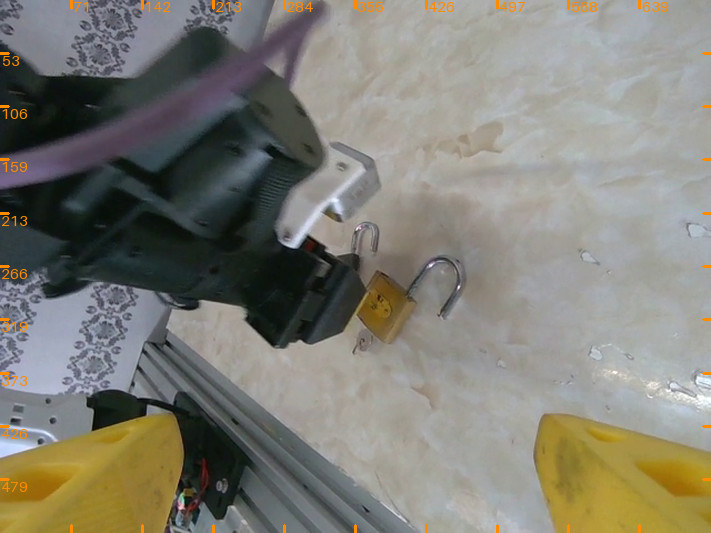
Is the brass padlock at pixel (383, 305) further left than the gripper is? nope
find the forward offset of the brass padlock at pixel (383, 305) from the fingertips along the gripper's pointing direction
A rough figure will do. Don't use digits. twenty-two centimetres
